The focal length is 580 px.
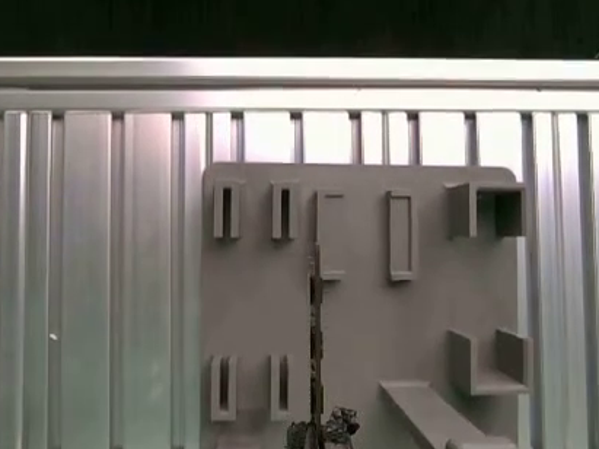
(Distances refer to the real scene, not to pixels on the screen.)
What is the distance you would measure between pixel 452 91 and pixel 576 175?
10.3 cm

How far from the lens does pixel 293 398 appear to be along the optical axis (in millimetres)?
360

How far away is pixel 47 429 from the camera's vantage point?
0.37 m

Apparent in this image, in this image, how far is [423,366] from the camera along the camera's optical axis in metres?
0.38

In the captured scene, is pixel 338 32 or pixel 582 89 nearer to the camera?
pixel 582 89

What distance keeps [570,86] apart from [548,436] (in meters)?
0.24

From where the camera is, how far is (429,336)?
1.249ft

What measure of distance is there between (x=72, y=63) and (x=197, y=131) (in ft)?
0.31

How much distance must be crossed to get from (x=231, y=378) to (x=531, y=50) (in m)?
1.12

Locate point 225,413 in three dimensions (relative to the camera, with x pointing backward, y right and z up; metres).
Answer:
(-0.348, -0.045, -0.113)

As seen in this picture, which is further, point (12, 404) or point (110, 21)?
point (110, 21)

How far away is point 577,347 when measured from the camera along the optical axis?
0.40 meters

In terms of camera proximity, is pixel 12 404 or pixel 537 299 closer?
pixel 12 404

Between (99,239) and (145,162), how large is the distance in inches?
2.30

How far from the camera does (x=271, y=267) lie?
0.38 m

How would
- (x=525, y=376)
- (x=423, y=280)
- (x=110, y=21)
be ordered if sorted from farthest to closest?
1. (x=110, y=21)
2. (x=423, y=280)
3. (x=525, y=376)

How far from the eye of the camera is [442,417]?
0.31 metres

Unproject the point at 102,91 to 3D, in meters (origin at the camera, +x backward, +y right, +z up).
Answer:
(-0.377, -0.131, 0.089)

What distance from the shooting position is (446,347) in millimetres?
381

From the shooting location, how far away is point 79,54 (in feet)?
3.74

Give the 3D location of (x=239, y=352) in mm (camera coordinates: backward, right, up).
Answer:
(-373, -38, -82)

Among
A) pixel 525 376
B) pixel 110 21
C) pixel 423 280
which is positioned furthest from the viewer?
pixel 110 21

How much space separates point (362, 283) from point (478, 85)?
15.9cm
